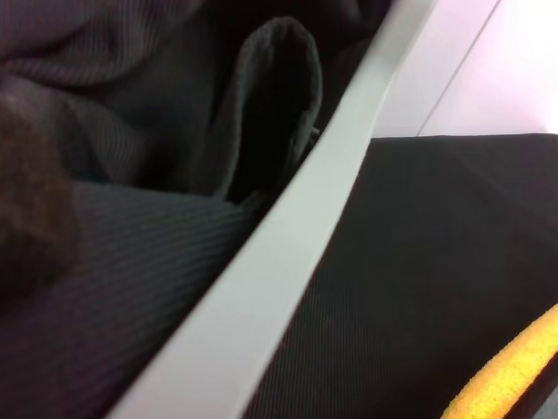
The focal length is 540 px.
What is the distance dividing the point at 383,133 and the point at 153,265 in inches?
20.60

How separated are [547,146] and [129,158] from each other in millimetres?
770

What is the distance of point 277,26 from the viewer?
0.386 ft

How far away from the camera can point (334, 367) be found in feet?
1.00

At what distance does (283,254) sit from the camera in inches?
3.27

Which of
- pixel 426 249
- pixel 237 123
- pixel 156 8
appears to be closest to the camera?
pixel 237 123

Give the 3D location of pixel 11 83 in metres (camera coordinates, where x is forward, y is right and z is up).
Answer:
(0.113, -0.056, 0.026)

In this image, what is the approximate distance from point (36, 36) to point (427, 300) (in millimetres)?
325

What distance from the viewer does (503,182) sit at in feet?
1.97

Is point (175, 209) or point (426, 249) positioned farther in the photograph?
point (426, 249)

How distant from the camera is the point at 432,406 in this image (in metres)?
0.31

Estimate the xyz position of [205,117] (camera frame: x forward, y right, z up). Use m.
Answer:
(0.160, -0.022, 0.027)

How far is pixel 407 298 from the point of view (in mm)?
380

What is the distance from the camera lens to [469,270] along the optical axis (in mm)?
436

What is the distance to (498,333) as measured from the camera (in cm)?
38.8

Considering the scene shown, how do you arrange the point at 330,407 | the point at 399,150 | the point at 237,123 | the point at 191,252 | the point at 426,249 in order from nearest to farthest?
the point at 191,252
the point at 237,123
the point at 330,407
the point at 426,249
the point at 399,150

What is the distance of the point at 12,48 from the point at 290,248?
3.16 inches

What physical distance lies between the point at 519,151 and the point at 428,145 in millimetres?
173

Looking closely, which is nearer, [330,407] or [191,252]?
[191,252]

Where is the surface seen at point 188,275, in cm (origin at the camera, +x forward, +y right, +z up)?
(7.8, -1.3, -1.0)

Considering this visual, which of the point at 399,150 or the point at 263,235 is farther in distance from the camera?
the point at 399,150

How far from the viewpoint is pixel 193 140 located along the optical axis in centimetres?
15.4

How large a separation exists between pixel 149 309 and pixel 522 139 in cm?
77.7
